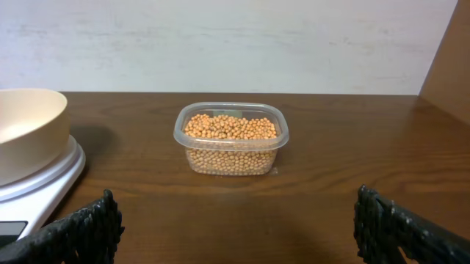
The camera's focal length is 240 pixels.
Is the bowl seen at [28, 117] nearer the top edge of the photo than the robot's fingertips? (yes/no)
yes
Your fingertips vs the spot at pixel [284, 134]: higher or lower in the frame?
lower
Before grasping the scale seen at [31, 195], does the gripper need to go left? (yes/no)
yes
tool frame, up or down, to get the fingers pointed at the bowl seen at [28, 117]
down
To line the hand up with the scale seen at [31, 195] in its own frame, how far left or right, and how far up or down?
9.4 in left, 4.5 in down
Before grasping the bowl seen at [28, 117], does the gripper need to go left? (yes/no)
yes
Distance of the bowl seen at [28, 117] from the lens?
13.7 in
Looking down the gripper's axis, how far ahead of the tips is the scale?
5.8 in
